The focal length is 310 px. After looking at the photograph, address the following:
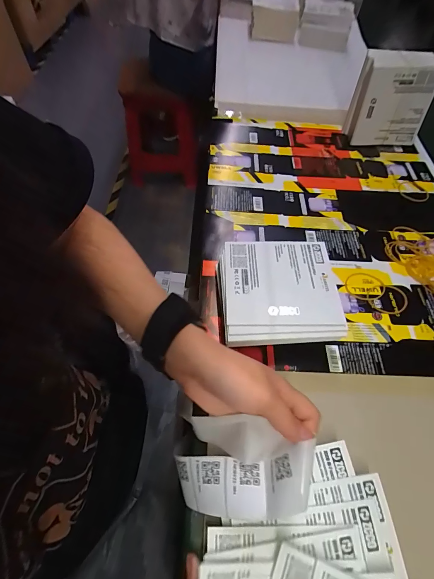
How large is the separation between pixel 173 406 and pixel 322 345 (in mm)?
221

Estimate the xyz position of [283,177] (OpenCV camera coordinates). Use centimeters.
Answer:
(11.4, -19.0, 52.0)

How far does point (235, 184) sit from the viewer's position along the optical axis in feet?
1.663

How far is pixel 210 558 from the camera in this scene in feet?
0.749

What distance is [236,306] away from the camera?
324 millimetres

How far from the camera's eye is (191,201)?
65.42 inches

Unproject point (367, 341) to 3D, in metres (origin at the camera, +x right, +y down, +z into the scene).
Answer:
(0.175, 0.060, 0.357)

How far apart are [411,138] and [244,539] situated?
655 mm

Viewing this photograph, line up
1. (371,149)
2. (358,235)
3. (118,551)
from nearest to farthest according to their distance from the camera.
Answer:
(118,551) < (358,235) < (371,149)

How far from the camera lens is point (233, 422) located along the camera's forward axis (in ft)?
0.823

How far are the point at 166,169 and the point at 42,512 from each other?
1674 mm

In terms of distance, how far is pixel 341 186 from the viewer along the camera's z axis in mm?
519

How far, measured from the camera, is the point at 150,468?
42.2cm

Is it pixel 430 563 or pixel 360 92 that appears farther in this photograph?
pixel 360 92

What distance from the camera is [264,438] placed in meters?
0.246

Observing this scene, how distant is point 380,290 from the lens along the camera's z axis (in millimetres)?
395

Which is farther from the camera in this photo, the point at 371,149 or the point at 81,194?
the point at 371,149

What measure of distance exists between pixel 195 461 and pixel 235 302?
151 mm

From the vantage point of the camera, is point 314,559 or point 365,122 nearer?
point 314,559

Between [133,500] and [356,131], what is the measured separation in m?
0.674

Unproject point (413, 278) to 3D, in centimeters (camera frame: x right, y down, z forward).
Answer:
(25.9, -1.5, 40.7)

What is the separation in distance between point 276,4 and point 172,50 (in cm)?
50.9

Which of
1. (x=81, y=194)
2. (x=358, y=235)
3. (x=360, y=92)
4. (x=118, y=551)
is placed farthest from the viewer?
(x=360, y=92)
